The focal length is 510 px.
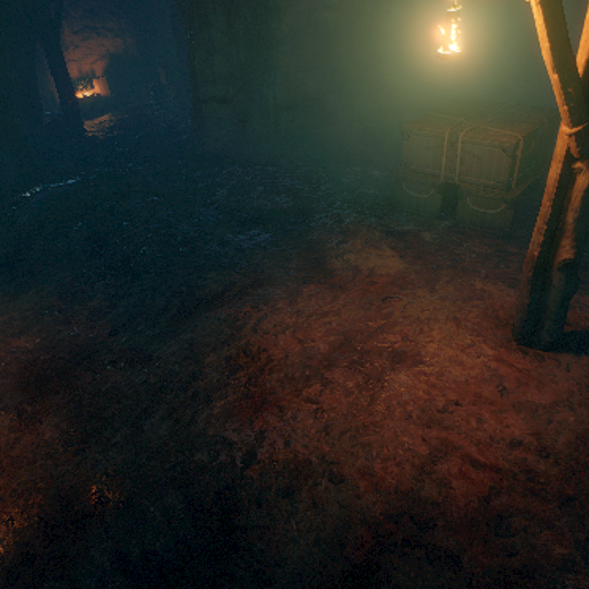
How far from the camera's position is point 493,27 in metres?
11.5

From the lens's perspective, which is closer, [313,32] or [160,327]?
[160,327]

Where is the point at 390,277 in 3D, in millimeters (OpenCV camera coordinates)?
(1521, -281, 8328)

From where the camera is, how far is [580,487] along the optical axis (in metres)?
5.10

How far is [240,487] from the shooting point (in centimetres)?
518

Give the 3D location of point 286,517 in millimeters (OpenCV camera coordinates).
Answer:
(-96, 2148, 4886)

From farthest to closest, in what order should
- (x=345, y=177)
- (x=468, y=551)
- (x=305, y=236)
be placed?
(x=345, y=177), (x=305, y=236), (x=468, y=551)

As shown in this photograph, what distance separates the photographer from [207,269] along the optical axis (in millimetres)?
8615

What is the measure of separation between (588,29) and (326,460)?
15.8ft

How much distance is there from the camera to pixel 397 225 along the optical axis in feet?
32.0

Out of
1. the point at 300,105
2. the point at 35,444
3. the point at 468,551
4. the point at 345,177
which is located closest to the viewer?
the point at 468,551

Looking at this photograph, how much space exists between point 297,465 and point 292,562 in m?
1.01

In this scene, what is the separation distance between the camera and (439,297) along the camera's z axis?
772cm

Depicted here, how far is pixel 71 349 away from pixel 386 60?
402 inches

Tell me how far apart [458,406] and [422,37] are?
9.95m

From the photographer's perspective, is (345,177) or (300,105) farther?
(300,105)

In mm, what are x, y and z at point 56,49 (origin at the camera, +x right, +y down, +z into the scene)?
(-7634, -7795, 15518)

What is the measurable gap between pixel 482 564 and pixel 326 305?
13.2 ft

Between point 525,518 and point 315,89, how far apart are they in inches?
419

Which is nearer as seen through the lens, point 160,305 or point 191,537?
point 191,537

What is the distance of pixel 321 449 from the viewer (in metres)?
5.49

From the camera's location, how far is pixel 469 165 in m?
8.98

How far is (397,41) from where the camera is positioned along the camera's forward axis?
41.6ft
